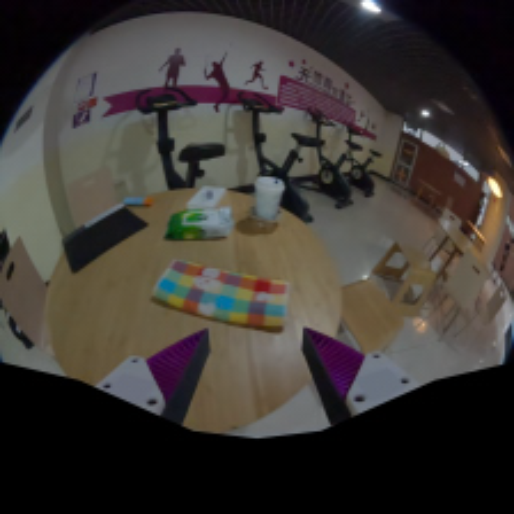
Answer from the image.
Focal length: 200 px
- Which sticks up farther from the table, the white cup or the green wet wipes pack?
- the white cup
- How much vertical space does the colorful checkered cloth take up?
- approx. 2.7 cm
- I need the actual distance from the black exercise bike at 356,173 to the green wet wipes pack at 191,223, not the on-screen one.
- approx. 448.3 cm
